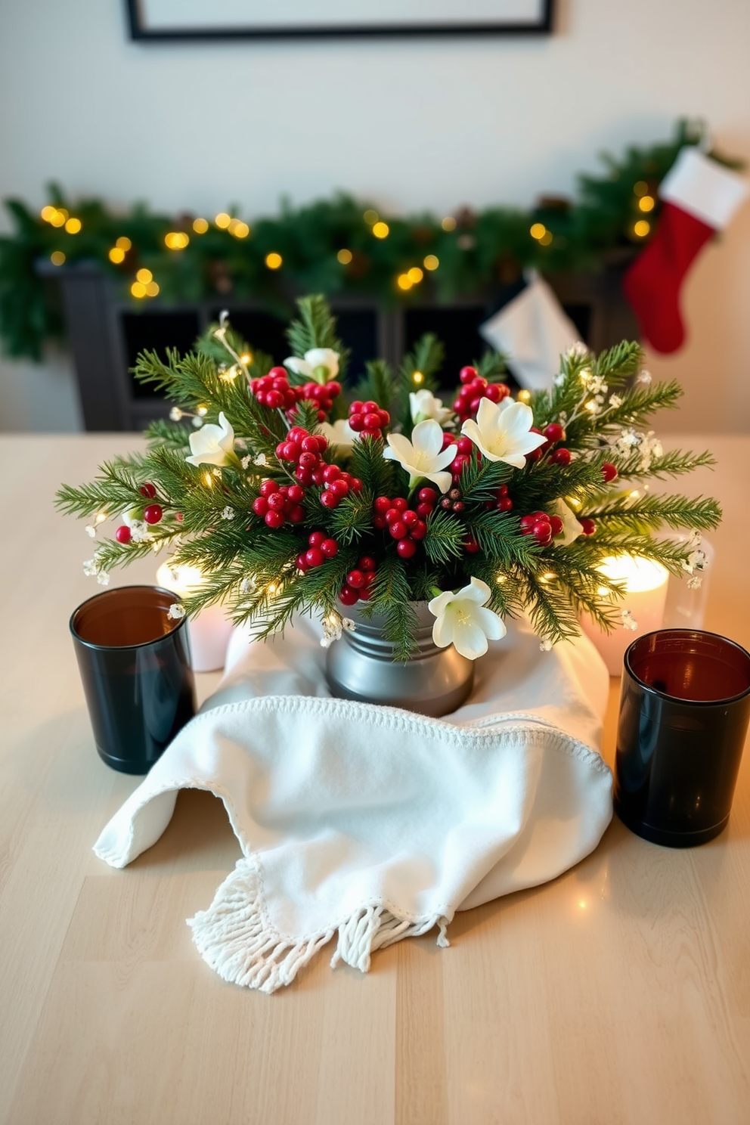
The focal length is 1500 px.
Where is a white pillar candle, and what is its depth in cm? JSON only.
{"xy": [631, 606], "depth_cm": 100.8}
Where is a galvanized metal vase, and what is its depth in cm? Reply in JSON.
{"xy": [401, 677], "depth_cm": 94.4}
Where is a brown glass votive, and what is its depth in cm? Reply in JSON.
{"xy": [133, 674], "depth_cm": 93.3}
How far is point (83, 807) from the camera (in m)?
0.948
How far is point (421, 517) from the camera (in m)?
0.880
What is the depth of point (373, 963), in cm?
84.3
